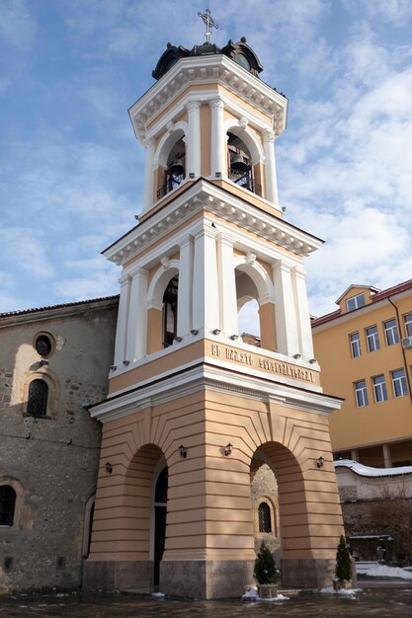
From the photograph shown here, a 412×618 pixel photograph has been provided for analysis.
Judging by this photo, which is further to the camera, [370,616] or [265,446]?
[265,446]

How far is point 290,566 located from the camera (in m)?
14.8

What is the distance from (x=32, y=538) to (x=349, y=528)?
39.7 feet

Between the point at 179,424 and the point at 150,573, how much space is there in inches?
171

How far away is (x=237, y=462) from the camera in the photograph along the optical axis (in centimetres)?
1386

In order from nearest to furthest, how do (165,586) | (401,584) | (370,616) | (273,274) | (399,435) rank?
(370,616)
(165,586)
(401,584)
(273,274)
(399,435)

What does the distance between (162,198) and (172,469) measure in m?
9.26

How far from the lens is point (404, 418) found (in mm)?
27375

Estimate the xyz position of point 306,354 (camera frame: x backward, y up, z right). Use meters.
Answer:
(-17.33, -1.41, 3.09)

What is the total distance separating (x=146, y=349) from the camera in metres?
17.6

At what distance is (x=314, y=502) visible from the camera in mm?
15234

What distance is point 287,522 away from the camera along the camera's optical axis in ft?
50.2

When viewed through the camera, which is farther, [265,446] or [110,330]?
[110,330]

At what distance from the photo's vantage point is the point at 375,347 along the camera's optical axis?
97.2 feet

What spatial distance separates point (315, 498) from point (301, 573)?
191 cm

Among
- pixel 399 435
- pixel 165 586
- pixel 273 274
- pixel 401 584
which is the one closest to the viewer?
pixel 165 586

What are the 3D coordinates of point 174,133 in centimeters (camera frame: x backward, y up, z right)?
(-2016, 625, -113)

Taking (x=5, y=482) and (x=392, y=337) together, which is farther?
(x=392, y=337)

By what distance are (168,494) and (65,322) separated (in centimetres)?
668

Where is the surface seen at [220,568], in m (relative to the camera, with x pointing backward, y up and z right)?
(-12.31, -5.65, 0.32)

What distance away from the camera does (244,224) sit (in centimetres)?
1741

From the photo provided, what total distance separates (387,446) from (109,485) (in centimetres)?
1709

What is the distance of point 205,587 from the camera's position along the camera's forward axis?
11.9 metres
